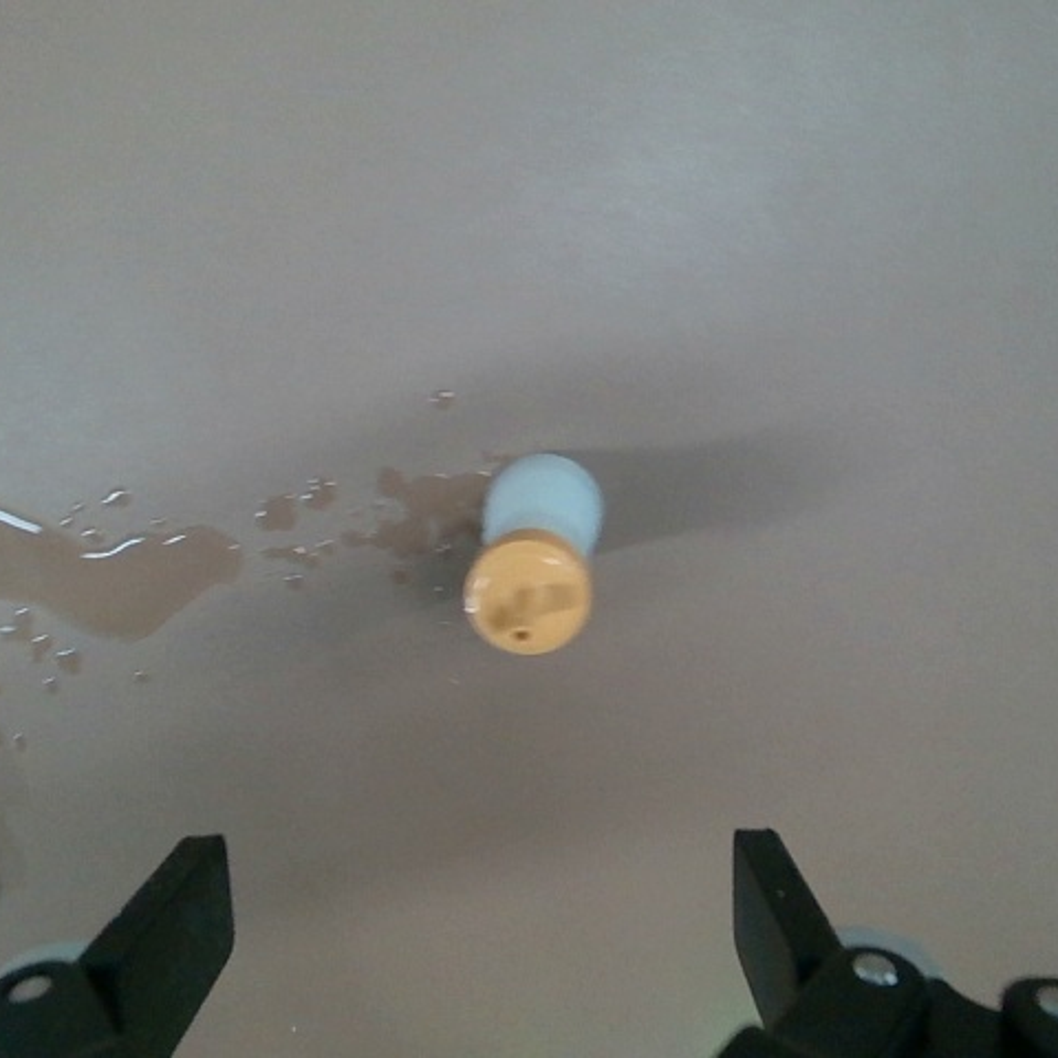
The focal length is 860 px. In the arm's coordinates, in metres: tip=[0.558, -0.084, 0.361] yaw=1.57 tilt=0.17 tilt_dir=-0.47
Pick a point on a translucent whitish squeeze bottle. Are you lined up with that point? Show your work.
Translucent whitish squeeze bottle: at (527, 596)
Going straight down, the gripper lands at: (549, 536)
Error right in the image ≈ -0.008 m
Error up in the image ≈ -0.024 m
Image right, in the arm's axes = (cos(yaw), sin(yaw)) = (cos(1.57), sin(1.57)) = (0.001, 1.000)
Image up, in the arm's axes = (-sin(yaw), cos(yaw)) = (-1.000, 0.001)
Move = error right * image right + error up * image up = -0.008 * (0.001, 1.000) + (-0.024) * (-1.000, 0.001) = (0.024, -0.008) m
Goal = tip + move = (0.558, -0.084) + (0.024, -0.008) = (0.582, -0.092) m
Distance to move = sqrt(0.024^2 + (-0.008)^2) = 0.025 m
Lined up (within 0.02 m)? 0.025 >= 0.02, so no
